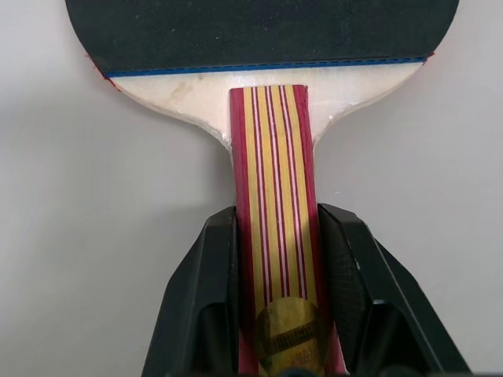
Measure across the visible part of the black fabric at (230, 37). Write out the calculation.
True span ≈ 12.6 cm
Edge pixels: (78, 37), (442, 37)
Apparent span = 442 - 78 = 364 px
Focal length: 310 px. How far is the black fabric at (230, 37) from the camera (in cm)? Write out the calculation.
Depth = focal length × true span / apparent span = 310 × 12.6 / 364 = 10.7 cm
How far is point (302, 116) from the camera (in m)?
0.094
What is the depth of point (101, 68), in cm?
10.3
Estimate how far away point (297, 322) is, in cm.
7.5
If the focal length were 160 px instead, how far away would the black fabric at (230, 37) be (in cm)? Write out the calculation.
Depth = focal length × true span / apparent span = 160 × 12.6 / 364 = 5.5 cm
